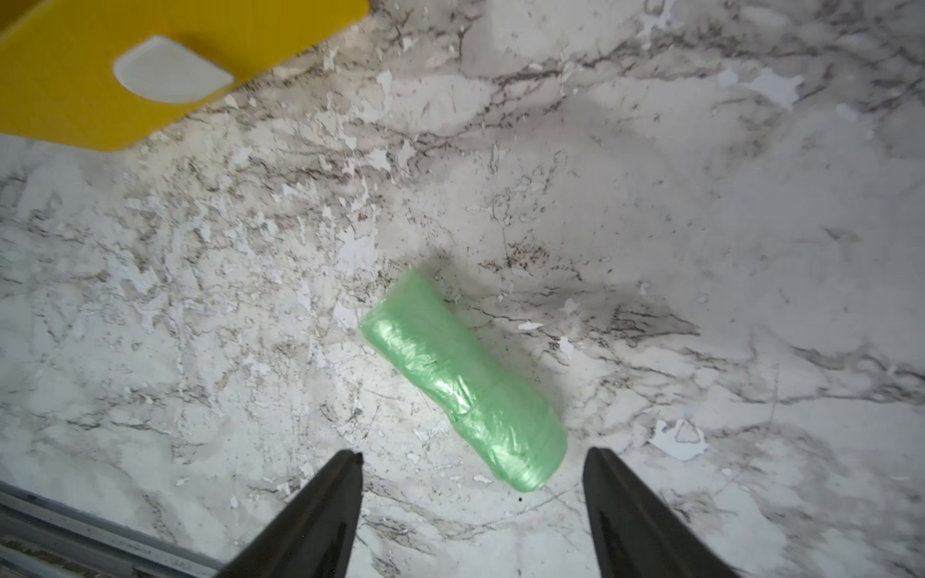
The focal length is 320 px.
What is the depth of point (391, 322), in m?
0.14
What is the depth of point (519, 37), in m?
0.15
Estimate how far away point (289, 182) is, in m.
0.18
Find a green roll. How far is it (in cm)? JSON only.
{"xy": [499, 414], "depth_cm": 14.3}
